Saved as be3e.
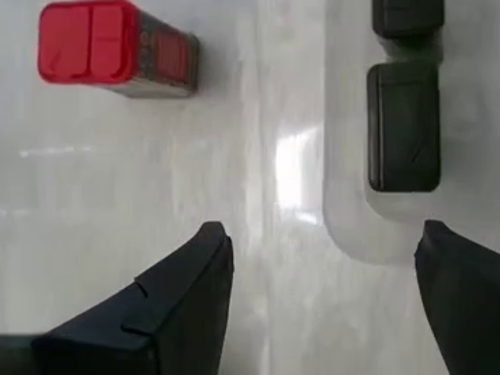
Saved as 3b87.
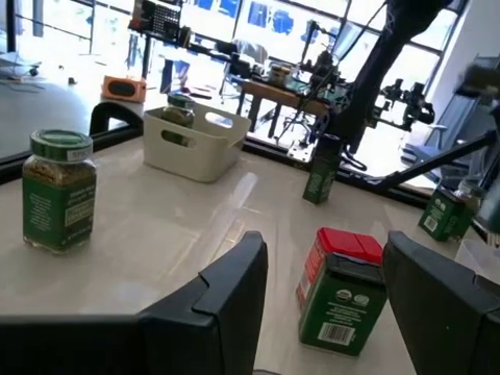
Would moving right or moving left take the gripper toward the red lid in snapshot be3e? Left
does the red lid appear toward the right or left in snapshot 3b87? Right
